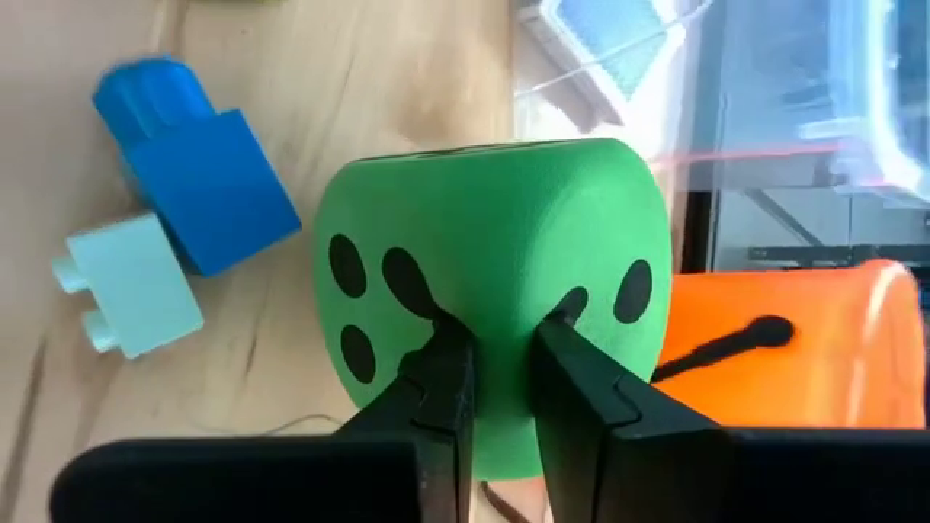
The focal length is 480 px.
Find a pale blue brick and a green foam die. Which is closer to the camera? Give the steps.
Pale blue brick: pixel (130, 284), depth: about 11.7 cm
Green foam die: pixel (494, 276), depth: about 9.1 cm
Comparison: 9.1 < 11.7
Closer: green foam die
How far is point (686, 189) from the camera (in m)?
0.370
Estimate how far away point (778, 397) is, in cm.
17.1
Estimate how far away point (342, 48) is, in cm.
18.8
